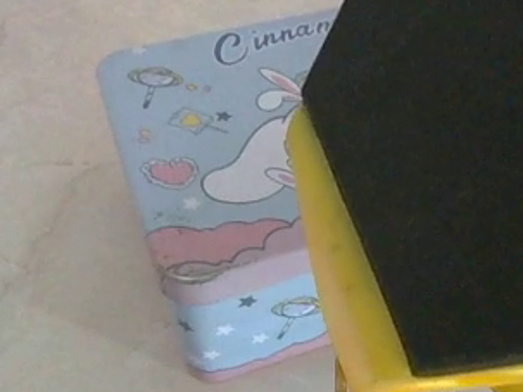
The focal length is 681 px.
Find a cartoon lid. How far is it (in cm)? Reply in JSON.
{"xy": [221, 223], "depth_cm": 23.0}
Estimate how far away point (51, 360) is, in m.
0.276
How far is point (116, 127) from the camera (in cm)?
25.9
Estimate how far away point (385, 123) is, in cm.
6.5
